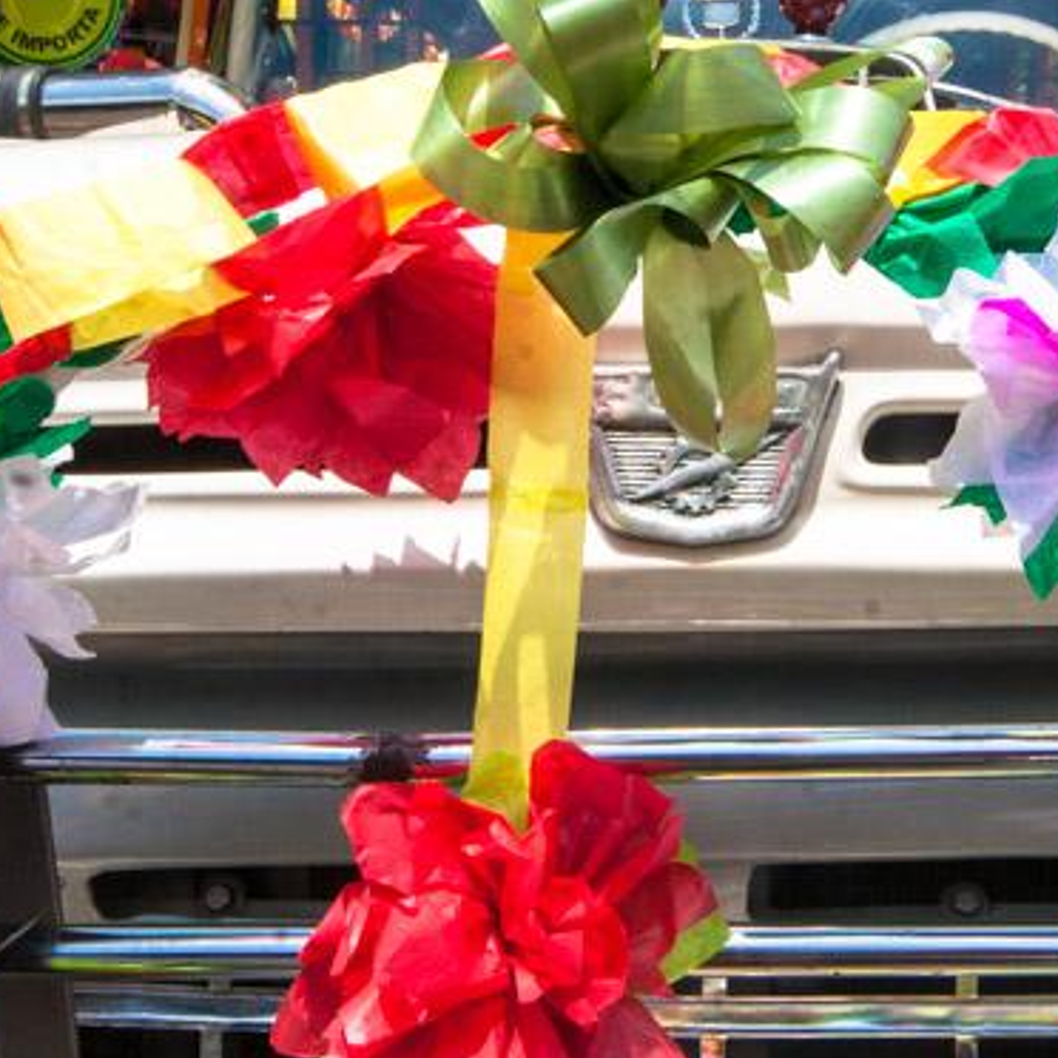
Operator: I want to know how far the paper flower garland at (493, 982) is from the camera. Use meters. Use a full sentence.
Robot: The paper flower garland at (493, 982) appears at a camera distance of 1.820 meters.
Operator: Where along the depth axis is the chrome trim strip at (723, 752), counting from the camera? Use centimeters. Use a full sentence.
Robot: The chrome trim strip at (723, 752) has a depth from the camera of 216.0 centimeters.
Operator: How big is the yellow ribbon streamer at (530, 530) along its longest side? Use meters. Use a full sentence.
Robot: The estimate for the length of the yellow ribbon streamer at (530, 530) is 0.447 meters.
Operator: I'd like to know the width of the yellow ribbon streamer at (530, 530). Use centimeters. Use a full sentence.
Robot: The yellow ribbon streamer at (530, 530) measures 7.0 centimeters across.
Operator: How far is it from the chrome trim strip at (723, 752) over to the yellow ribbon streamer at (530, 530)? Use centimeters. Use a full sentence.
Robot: A string stretched from the chrome trim strip at (723, 752) to the yellow ribbon streamer at (530, 530) would measure 33.6 centimeters.
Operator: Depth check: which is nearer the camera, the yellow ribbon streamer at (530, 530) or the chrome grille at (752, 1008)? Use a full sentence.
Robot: Between the chrome grille at (752, 1008) and the yellow ribbon streamer at (530, 530), the nearer to the camera turns out to be the yellow ribbon streamer.
